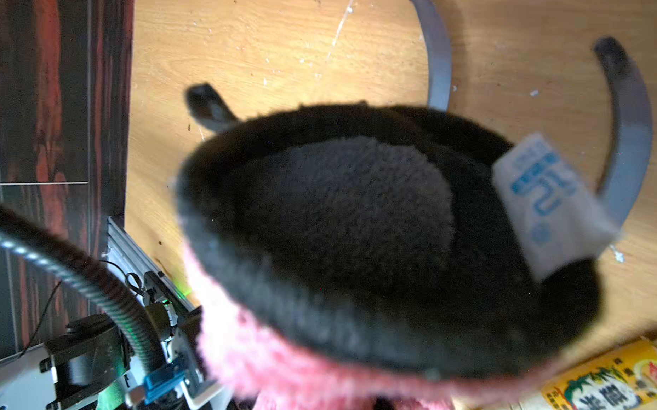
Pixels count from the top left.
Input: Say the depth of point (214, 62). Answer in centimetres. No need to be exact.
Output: ~32 cm
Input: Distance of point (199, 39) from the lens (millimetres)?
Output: ~330 mm
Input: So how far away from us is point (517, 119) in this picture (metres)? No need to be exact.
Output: ~0.16 m
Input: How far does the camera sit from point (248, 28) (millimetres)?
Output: ~278 mm
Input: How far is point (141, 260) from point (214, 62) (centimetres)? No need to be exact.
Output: ~41 cm
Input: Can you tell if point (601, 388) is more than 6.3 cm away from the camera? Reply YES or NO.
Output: YES
